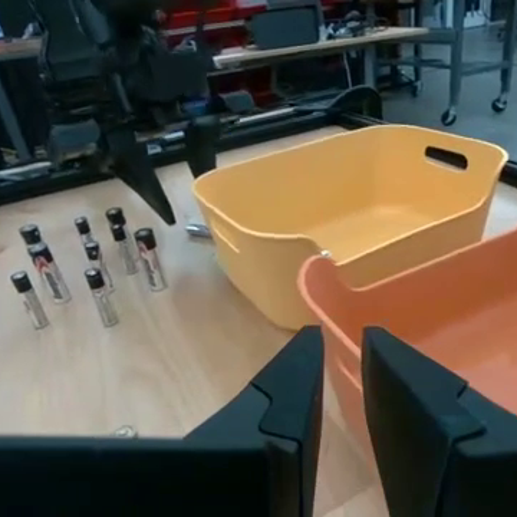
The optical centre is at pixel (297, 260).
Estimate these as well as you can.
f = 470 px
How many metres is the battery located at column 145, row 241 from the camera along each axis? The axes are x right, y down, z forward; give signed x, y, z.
[-0.114, -0.014, 0.343]
